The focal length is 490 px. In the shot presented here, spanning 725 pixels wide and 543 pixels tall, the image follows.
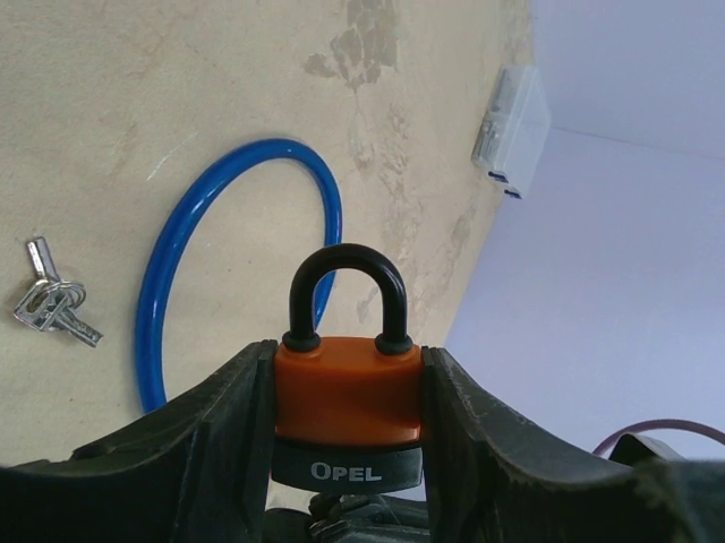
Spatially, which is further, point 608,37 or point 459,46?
point 608,37

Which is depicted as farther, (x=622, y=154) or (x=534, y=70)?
(x=622, y=154)

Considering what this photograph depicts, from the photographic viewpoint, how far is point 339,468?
138 mm

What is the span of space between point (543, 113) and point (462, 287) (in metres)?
0.289

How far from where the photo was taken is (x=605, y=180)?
826 millimetres

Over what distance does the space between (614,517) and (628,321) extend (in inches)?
32.24

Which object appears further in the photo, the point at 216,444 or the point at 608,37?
the point at 608,37

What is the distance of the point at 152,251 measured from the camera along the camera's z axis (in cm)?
24.7

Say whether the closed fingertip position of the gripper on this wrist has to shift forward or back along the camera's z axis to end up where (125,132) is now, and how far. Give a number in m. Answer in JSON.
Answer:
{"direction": "forward", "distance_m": 0.067}

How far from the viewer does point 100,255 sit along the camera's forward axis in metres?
0.223

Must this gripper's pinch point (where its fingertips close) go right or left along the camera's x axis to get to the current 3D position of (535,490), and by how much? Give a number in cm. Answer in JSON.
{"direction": "right", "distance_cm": 2.0}

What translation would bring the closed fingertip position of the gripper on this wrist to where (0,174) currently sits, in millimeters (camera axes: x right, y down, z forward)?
(-128, -60, 31)

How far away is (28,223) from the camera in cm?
19.3

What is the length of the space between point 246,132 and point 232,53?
0.042 m

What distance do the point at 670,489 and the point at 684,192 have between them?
0.907 m

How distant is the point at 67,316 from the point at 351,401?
0.145 metres

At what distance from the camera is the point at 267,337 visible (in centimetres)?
35.9

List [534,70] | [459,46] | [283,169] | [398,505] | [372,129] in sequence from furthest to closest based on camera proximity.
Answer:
[534,70] → [459,46] → [372,129] → [283,169] → [398,505]

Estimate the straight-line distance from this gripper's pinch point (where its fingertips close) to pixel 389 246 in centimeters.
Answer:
34.8

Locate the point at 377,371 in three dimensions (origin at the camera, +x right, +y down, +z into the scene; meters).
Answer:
(0.004, 0.027, 0.130)

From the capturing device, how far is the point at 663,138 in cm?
77.7

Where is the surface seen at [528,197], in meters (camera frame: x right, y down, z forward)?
(0.297, -0.133, 0.865)

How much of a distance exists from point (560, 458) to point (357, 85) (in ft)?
1.090

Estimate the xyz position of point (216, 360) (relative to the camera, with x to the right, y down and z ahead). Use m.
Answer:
(-0.094, 0.057, 0.317)

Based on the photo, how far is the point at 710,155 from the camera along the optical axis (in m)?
0.763

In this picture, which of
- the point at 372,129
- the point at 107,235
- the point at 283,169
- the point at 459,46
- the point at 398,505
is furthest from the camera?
the point at 459,46

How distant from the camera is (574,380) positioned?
2.477ft
